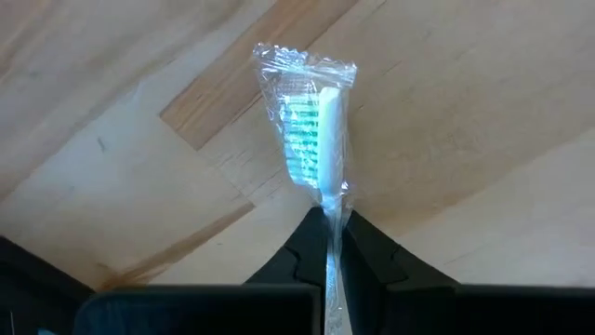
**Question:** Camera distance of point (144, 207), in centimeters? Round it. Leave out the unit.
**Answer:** 10

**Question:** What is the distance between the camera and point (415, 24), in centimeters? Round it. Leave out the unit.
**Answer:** 7

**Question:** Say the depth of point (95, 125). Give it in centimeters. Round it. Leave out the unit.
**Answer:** 9

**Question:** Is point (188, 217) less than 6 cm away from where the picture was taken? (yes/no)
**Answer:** No.

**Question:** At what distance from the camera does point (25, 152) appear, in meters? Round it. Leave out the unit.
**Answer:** 0.09

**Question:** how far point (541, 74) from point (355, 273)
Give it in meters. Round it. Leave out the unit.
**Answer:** 0.07

